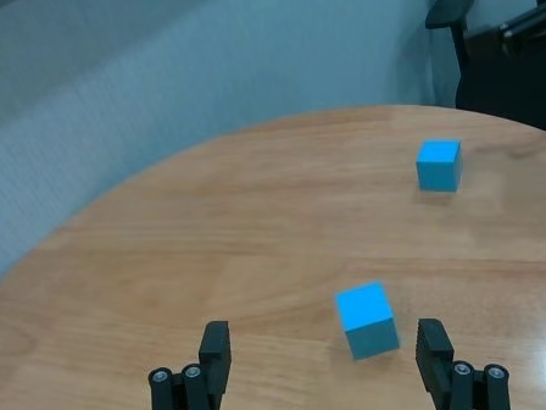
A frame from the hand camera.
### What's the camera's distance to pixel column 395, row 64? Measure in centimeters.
117.6

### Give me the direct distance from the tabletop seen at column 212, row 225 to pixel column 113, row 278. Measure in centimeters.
9.9

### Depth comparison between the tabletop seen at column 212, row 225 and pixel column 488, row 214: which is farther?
tabletop seen at column 212, row 225

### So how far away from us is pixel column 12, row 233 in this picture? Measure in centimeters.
49.4

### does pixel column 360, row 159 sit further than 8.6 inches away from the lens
Yes

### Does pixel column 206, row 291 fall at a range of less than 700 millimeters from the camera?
Yes

